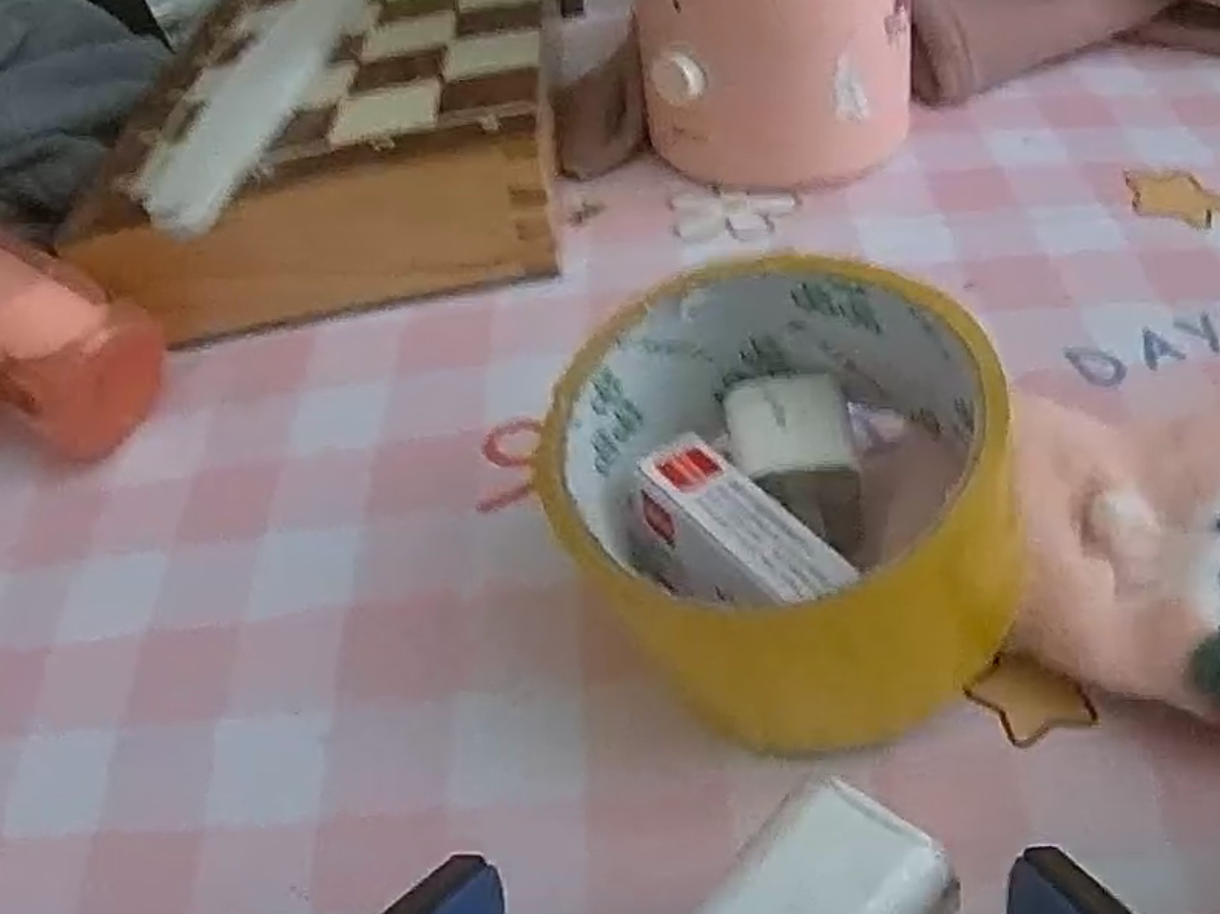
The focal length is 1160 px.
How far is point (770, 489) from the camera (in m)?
0.223
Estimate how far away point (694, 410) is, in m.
0.237
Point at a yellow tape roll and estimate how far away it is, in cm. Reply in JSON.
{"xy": [853, 669], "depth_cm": 18.7}
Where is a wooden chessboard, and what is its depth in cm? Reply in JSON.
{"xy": [409, 174], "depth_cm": 28.3}
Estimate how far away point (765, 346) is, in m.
0.234
